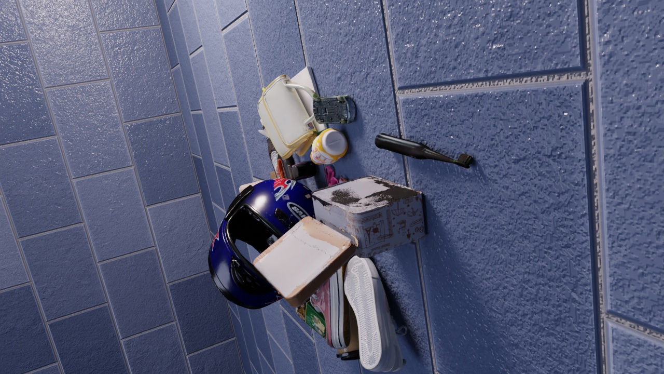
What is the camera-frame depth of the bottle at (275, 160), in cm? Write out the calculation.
Opposite edges: (268, 137), (280, 177)
Physical size parallel to the image plane ≈ 11.5 cm
Size in pixels = sqrt((280 - 268)^2 + (177 - 137)^2) = 42 px
Focal length ≈ 480 px
Depth = focal length * physical size / size in pixels = 480 * 11.5 / 42 = 131.4 cm
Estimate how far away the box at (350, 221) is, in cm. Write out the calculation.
Opposite edges: (261, 274), (415, 190)
Physical size parallel to the image plane ≈ 28.9 cm
Size in pixels = sqrt((415 - 261)^2 + (274 - 190)^2) = 175 px
Depth = focal length * physical size / size in pixels = 480 * 28.9 / 175 = 79.3 cm
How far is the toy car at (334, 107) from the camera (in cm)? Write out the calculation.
Opposite edges: (313, 111), (356, 108)
Physical size parallel to the image plane ≈ 8.4 cm
Size in pixels = sqrt((356 - 313)^2 + (111 - 108)^2) = 43 px
Depth = focal length * physical size / size in pixels = 480 * 8.4 / 43 = 93.8 cm
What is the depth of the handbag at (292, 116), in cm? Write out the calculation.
Opposite edges: (286, 75), (286, 158)
Physical size parallel to the image plane ≈ 18.3 cm
Size in pixels = 158 - 75 = 83 px
Depth = focal length * physical size / size in pixels = 480 * 18.3 / 83 = 105.8 cm
